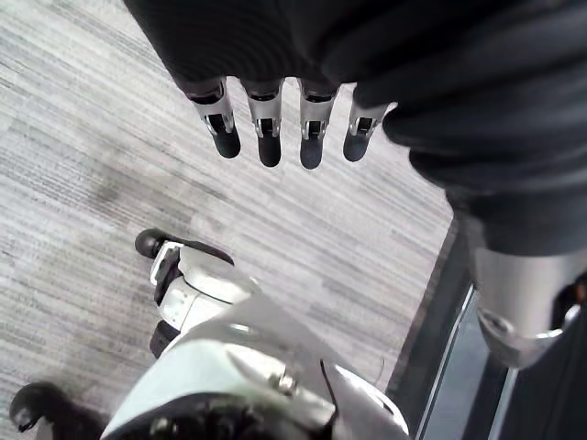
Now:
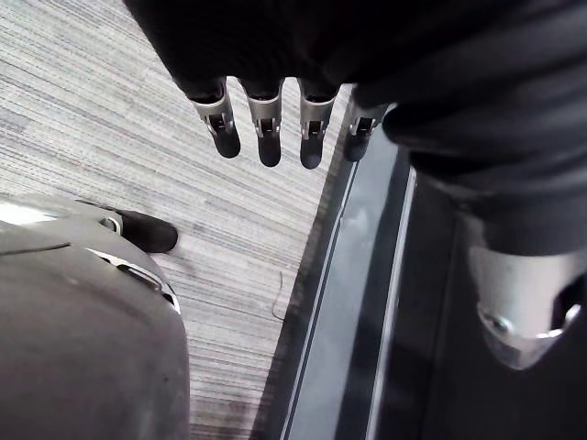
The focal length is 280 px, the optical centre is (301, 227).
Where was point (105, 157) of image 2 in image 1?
[249, 242]
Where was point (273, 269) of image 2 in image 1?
[376, 352]
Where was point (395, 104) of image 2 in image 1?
on the gripper
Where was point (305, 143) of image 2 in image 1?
on the gripper
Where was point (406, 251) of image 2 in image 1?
hidden
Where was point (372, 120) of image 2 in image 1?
on the gripper
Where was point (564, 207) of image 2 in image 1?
on the gripper
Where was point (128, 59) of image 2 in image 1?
hidden
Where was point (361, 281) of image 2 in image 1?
[473, 391]
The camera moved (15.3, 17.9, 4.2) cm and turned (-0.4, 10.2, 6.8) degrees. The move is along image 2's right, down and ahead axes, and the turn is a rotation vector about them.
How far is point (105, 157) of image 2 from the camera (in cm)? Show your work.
Match in image 1: (249, 242)
Lens distortion: small
Corrected for the turn = (249, 242) rotated by (0.4, -10.2, -6.8) degrees = (197, 250)
Parallax in y = 250 - 157 = 93 px
Pixels from centre = 250 - 227 = 23 px
Depth = (focal length * move down - pixels from centre * move ahead) / parallax = (280 * 17.9 - 23 * 4.2) / 93 = (5012 - 96.6) / 93 = 4915.4 / 93 = 52.9 cm
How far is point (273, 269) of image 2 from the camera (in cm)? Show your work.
Match in image 1: (376, 352)
Lens distortion: small
Corrected for the turn = (376, 352) rotated by (0.4, -10.2, -6.8) degrees = (338, 339)
Parallax in y = 339 - 269 = 70 px
Pixels from centre = 339 - 227 = 112 px
Depth = (focal length * move down - pixels from centre * move ahead) / parallax = (280 * 17.9 - 112 * 4.2) / 70 = (5012 - 470.4) / 70 = 4541.6 / 70 = 64.9 cm
